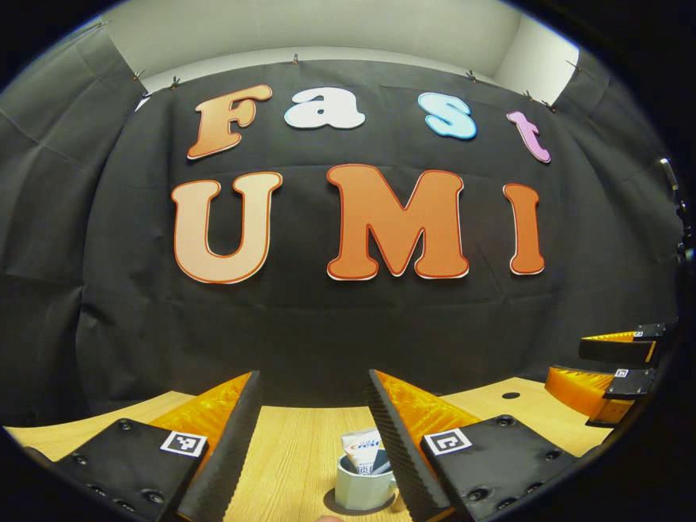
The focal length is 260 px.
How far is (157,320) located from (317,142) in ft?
2.306

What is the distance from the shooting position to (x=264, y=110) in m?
0.610

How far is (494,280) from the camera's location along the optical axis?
64.4 centimetres

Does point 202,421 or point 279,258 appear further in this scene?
point 279,258

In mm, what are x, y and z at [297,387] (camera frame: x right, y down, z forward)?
(-121, 373, 570)

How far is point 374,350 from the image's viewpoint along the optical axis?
0.597 meters

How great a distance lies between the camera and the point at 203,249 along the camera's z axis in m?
0.550

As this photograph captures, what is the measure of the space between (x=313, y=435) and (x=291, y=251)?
497mm

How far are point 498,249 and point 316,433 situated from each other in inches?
28.53

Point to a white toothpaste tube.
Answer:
(366, 450)

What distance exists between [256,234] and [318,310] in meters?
0.252

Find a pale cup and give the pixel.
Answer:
[361,489]

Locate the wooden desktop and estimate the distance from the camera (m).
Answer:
(295,450), 0.365 m

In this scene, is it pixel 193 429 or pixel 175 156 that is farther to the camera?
pixel 175 156

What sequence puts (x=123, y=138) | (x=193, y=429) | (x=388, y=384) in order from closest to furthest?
(x=193, y=429) < (x=388, y=384) < (x=123, y=138)

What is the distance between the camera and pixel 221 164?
1.899ft

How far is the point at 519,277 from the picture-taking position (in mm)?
653

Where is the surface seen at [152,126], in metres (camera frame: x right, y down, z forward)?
(-0.625, -0.527, 0.537)

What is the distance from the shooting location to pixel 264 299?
566mm

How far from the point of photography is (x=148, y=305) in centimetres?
51.3
